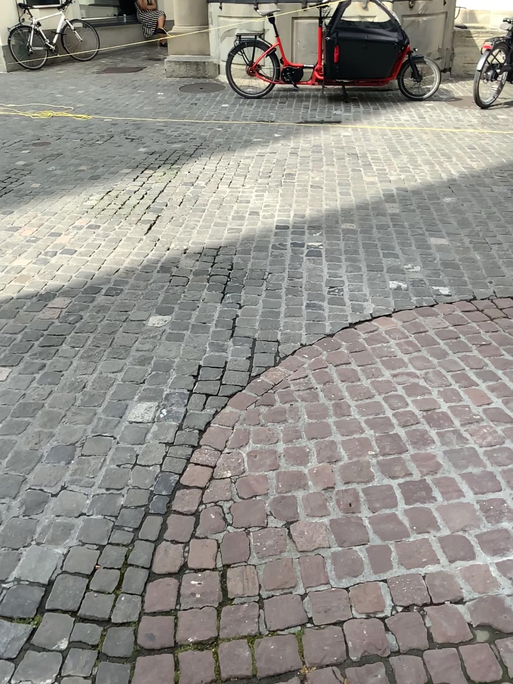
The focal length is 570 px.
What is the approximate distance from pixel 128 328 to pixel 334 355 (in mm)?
992

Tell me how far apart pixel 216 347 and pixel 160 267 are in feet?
3.02

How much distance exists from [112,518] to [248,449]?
0.52m

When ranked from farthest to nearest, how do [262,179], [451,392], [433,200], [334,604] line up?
[262,179] > [433,200] > [451,392] > [334,604]

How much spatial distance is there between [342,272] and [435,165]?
2339 millimetres

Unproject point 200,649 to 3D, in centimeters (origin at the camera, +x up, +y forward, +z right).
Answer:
(-79, 142, -14)

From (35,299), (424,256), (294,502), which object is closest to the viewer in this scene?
(294,502)

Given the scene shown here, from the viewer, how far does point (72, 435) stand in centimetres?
210

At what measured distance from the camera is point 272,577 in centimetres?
159

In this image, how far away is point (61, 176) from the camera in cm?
479

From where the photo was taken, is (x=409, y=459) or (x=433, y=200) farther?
(x=433, y=200)

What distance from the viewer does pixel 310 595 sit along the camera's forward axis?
153 cm

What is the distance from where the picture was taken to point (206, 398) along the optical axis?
2.28 meters

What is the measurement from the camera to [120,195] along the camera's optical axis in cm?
438

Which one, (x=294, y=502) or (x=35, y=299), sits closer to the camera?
(x=294, y=502)

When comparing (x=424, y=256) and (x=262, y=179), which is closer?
(x=424, y=256)

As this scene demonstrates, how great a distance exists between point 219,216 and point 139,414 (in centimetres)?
209

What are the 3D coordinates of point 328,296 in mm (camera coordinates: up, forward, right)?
(200, 2990, 386)

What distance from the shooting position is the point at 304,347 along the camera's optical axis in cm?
258

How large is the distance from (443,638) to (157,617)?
731mm

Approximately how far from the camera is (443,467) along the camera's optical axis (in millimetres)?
1894

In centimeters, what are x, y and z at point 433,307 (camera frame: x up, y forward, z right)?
(14, 290, 91)

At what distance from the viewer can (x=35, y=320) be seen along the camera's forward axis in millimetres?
2812
